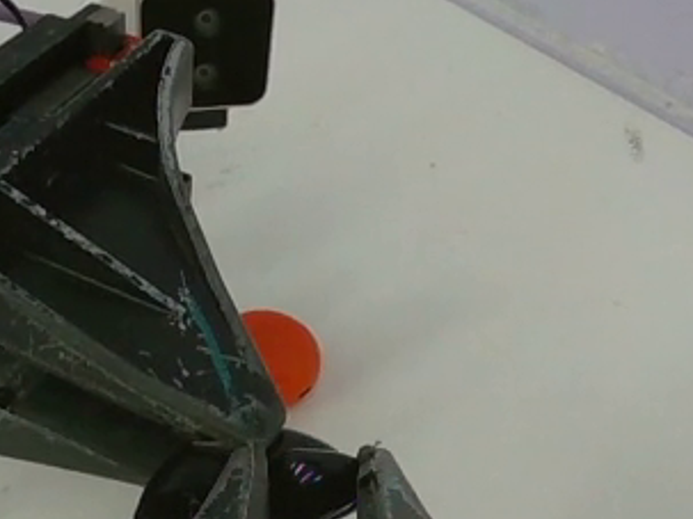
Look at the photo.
1. For my depth test, please say which of the spot at (x=579, y=19) and the spot at (x=648, y=318) is the farther object.
The spot at (x=579, y=19).
2. Find out if the spot at (x=623, y=51) is farther than 70 cm from the camera
True or false?
False.
3. What's the distance to the spot at (x=312, y=296) from the camera position (cm)?
42.0 cm.
